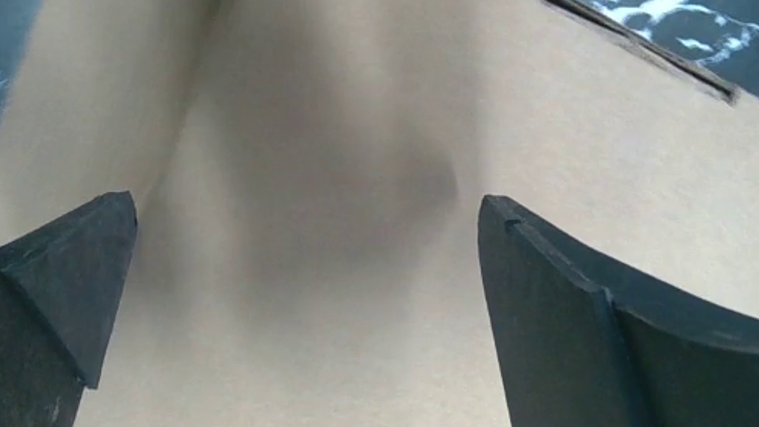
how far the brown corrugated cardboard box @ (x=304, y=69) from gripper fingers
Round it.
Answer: 0.03 meters
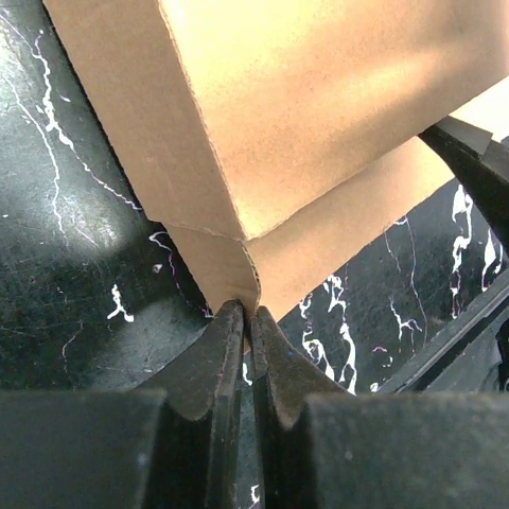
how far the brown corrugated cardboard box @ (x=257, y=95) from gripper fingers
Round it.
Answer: 0.07 meters
